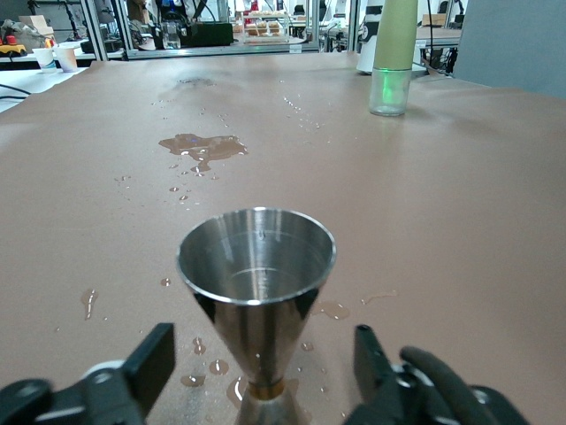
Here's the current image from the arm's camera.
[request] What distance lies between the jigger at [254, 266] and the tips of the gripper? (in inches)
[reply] Approximately 2.3 in.
